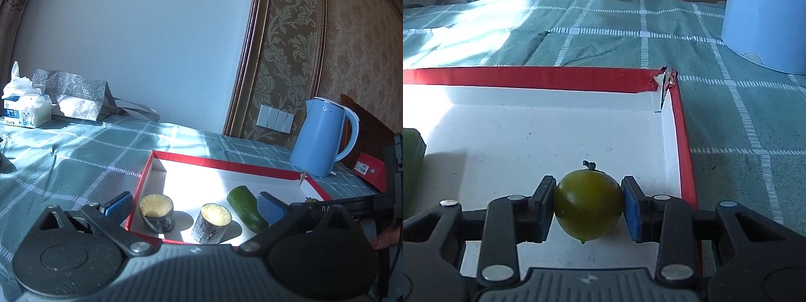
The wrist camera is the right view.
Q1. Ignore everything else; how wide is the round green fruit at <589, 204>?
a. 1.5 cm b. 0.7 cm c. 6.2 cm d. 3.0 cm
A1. d

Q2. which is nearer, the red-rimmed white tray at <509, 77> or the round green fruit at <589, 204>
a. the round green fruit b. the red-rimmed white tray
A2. a

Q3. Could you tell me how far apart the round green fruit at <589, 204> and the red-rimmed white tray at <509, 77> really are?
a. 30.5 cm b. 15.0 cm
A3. b

